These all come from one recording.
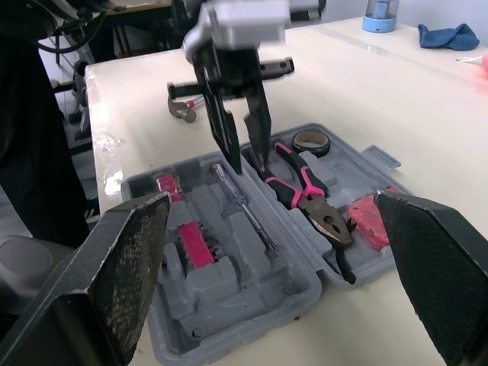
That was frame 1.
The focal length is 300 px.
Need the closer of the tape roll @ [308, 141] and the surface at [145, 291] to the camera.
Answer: the surface at [145, 291]
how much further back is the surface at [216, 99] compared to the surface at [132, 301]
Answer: about 6.8 inches
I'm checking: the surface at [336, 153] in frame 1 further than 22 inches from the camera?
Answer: no
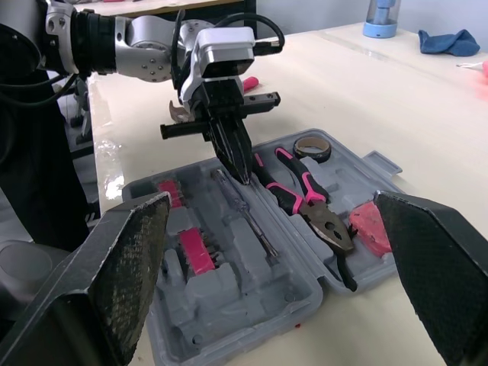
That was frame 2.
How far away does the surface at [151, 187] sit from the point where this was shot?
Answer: about 12.4 inches
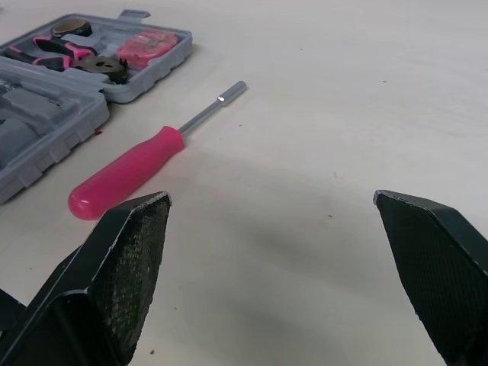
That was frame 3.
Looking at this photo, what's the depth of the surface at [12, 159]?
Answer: about 8.6 inches
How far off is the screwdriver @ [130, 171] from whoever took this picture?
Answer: about 7.7 inches
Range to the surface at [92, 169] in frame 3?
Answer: about 8.5 inches
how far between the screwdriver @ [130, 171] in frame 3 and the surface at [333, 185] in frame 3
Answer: about 5.2 inches
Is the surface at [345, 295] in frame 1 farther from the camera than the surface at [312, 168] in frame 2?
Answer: no
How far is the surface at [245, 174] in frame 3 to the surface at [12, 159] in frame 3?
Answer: about 6.8 inches
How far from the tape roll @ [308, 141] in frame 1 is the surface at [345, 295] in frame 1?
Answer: about 7.4 inches
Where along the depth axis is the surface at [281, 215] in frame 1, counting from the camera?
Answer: about 10.4 inches
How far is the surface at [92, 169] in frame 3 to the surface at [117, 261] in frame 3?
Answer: about 6.9 inches
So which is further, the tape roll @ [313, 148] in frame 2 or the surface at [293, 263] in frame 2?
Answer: the tape roll @ [313, 148] in frame 2
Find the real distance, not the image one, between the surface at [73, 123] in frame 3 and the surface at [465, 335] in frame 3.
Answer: about 9.9 inches
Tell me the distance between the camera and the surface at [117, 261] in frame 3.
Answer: about 2.5 inches
